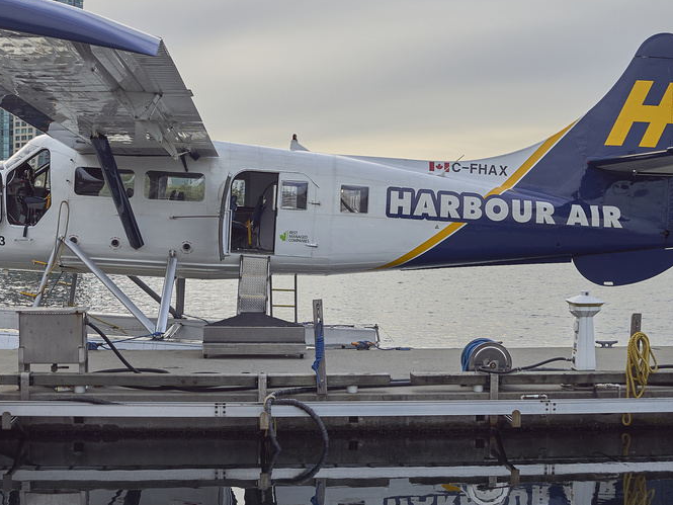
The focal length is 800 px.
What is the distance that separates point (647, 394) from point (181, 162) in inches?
228

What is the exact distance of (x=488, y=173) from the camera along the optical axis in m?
10.8

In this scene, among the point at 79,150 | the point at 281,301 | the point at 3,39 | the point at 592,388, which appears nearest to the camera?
the point at 3,39

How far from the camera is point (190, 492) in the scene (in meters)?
6.67

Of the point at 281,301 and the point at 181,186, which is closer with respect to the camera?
the point at 181,186

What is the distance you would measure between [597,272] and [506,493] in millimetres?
4752

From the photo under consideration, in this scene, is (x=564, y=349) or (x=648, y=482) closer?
(x=648, y=482)

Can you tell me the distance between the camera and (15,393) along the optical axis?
22.9ft

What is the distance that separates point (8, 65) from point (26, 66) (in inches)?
7.6

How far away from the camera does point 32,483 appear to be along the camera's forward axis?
21.8ft

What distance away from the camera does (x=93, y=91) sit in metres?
7.92

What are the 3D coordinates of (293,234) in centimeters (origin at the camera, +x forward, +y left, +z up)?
(1013, 55, 23)

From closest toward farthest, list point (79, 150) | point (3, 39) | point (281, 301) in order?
point (3, 39)
point (79, 150)
point (281, 301)

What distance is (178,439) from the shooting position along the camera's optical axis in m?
7.80

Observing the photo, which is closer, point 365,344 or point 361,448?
point 361,448

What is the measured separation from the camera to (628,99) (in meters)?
11.1

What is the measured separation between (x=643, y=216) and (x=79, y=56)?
754cm

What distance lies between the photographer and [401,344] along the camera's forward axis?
17.7m

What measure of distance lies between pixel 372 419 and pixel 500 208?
369 cm

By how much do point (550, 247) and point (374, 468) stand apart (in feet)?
14.6

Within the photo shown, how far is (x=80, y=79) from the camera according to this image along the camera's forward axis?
764 cm

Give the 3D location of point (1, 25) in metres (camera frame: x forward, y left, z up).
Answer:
(6.22, 2.70, 1.83)

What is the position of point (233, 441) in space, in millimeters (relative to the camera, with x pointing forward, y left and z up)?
(7908, 1032, -1875)
